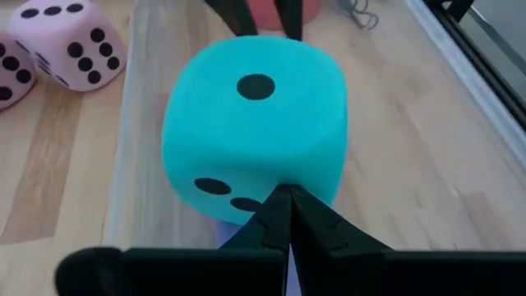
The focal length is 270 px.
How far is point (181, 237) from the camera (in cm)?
24.5
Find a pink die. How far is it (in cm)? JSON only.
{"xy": [62, 29], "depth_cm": 26.9}
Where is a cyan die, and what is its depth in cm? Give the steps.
Pixel: (255, 130)
Edges: (163, 130), (346, 130)
Span in pixels = 346 - 163 = 183 px
Actual span ≈ 7.6 cm
Depth = focal length × actual span / span in pixels = 270 × 7.6 / 183 = 11.2 cm
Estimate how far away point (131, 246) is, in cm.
24.0
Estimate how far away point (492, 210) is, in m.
0.260
